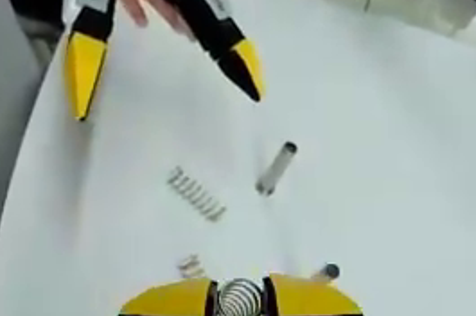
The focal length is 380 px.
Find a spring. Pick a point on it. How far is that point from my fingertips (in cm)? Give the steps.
Where the fingertips would meet: pixel (239, 288), depth ≈ 12.5 cm
Spring: pixel (185, 187), depth ≈ 30.0 cm
Forward = object depth − fingertip depth = 30.0 − 12.5 = 17.5 cm
Right of the fingertips ≈ -3.8 cm
Down from the fingertips ≈ -0.3 cm
Straight-line distance = √(forward² + right² + down²) = √(17.5² + (-3.8)² + (-0.3)²) = 17.9 cm
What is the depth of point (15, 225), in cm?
23.6
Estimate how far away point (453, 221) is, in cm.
35.2
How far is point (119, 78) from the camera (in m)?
0.367
